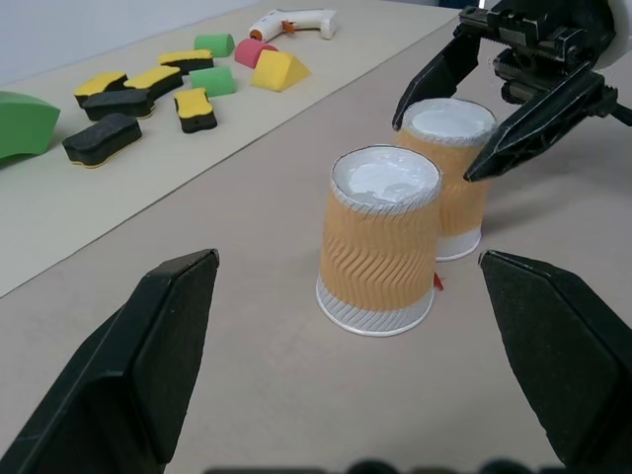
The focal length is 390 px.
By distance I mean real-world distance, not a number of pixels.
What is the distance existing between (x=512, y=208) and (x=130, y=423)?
0.296m

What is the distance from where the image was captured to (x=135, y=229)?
0.293m

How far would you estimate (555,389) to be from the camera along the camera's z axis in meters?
0.073

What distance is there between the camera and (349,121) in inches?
15.93

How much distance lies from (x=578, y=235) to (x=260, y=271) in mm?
222

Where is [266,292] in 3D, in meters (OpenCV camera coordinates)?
(-0.031, 0.035, 0.246)

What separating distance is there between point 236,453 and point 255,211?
173 mm

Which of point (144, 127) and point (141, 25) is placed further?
point (141, 25)

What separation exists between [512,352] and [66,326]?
9.58 inches

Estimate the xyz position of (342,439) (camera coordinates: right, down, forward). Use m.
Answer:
(0.013, 0.095, 0.181)

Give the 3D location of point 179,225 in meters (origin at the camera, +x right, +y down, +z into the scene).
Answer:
(-0.102, -0.008, 0.294)

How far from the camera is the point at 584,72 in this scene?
0.196 m

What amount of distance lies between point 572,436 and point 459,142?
0.166 m

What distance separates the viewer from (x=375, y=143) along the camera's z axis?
371 mm

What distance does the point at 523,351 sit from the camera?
3.30 inches

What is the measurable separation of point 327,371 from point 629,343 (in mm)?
161

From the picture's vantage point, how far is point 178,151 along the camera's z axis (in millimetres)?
372

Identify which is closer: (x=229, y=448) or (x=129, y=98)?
(x=229, y=448)

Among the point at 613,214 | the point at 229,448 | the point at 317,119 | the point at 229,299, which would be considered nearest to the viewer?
the point at 229,448

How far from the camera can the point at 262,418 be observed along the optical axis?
7.47 inches

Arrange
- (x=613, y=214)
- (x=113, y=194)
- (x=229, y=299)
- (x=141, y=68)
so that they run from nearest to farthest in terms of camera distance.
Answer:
(x=229, y=299)
(x=613, y=214)
(x=113, y=194)
(x=141, y=68)

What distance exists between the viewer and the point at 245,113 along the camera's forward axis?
0.428 m

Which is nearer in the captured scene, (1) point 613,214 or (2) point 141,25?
(1) point 613,214
